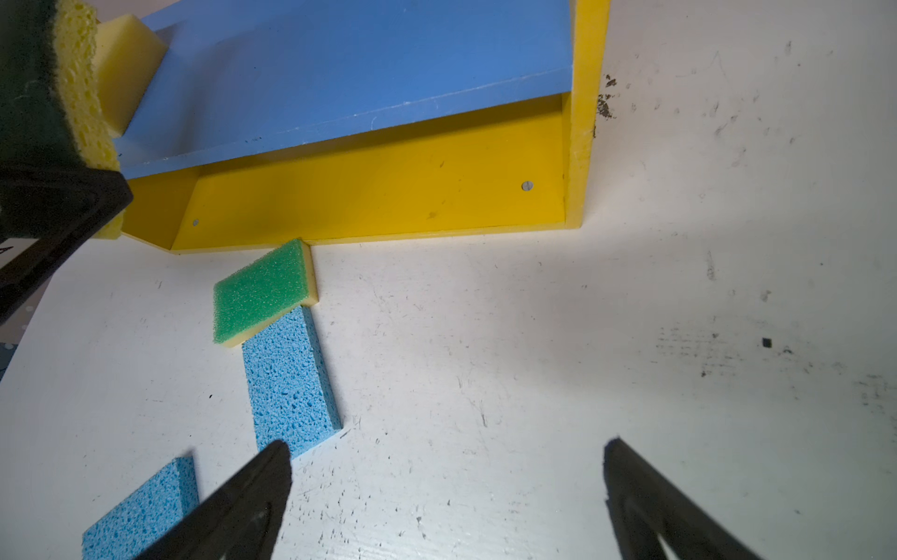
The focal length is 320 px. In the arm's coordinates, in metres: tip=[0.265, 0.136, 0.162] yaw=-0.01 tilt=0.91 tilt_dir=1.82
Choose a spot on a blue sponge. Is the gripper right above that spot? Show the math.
Blue sponge: pixel (291, 395)
Going straight down, the gripper lands at: (511, 433)
Error right in the image ≈ -0.190 m
Error up in the image ≈ 0.029 m
Image right, in the arm's axes = (cos(yaw), sin(yaw)) = (cos(-0.01), sin(-0.01)) = (1.000, -0.010)
Image up, in the arm's axes = (-sin(yaw), cos(yaw)) = (0.010, 1.000)
Move = error right × image right + error up × image up = -0.190 × (1.000, -0.010) + 0.029 × (0.010, 1.000) = (-0.190, 0.031) m
Goal = tip + move = (0.265, 0.136) + (-0.190, 0.031) = (0.075, 0.167) m
Length of the move = √((-0.190)² + 0.031²) = 0.193 m
Lined up (within 0.02 m)? 0.193 ≥ 0.02, so no
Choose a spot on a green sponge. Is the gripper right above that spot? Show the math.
Green sponge: pixel (272, 286)
Going straight down, the gripper lands at: (511, 433)
Error right in the image ≈ -0.228 m
Error up in the image ≈ 0.128 m
Image right, in the arm's axes = (cos(yaw), sin(yaw)) = (cos(-0.01), sin(-0.01)) = (1.000, -0.010)
Image up, in the arm's axes = (-sin(yaw), cos(yaw)) = (0.010, 1.000)
Move = error right × image right + error up × image up = -0.228 × (1.000, -0.010) + 0.128 × (0.010, 1.000) = (-0.227, 0.130) m
Goal = tip + move = (0.265, 0.136) + (-0.227, 0.130) = (0.038, 0.266) m
Length of the move = √((-0.227)² + 0.130²) = 0.262 m
Lined up (within 0.02 m)? 0.262 ≥ 0.02, so no
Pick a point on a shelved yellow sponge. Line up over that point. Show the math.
Shelved yellow sponge: pixel (129, 55)
Going straight down, the gripper lands at: (511, 433)
Error right in the image ≈ -0.276 m
Error up in the image ≈ 0.278 m
Image right, in the arm's axes = (cos(yaw), sin(yaw)) = (cos(-0.01), sin(-0.01)) = (1.000, -0.010)
Image up, in the arm's axes = (-sin(yaw), cos(yaw)) = (0.010, 1.000)
Move = error right × image right + error up × image up = -0.276 × (1.000, -0.010) + 0.278 × (0.010, 1.000) = (-0.273, 0.281) m
Goal = tip + move = (0.265, 0.136) + (-0.273, 0.281) = (-0.008, 0.417) m
Length of the move = √((-0.273)² + 0.281²) = 0.392 m
Lined up to begin with (within 0.02 m)? 0.392 ≥ 0.02, so no
